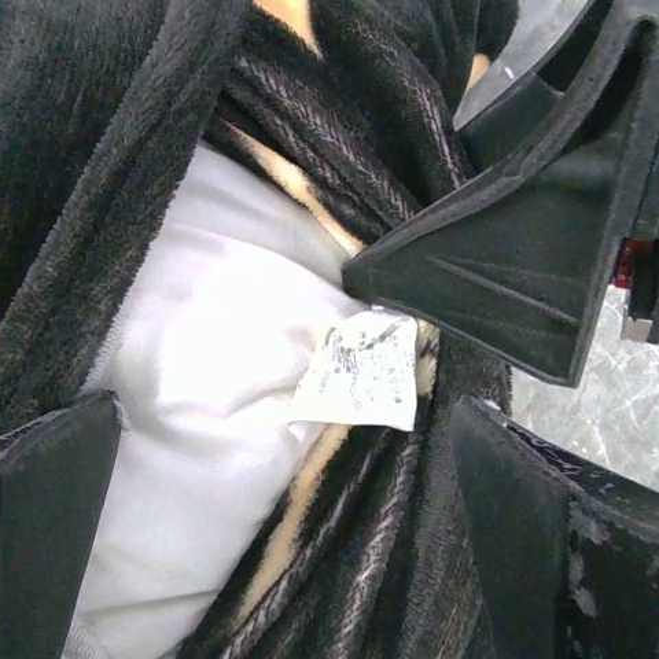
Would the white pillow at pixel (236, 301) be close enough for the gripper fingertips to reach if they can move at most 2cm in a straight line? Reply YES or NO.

NO.

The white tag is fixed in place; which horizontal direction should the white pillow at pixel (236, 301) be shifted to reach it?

Right.

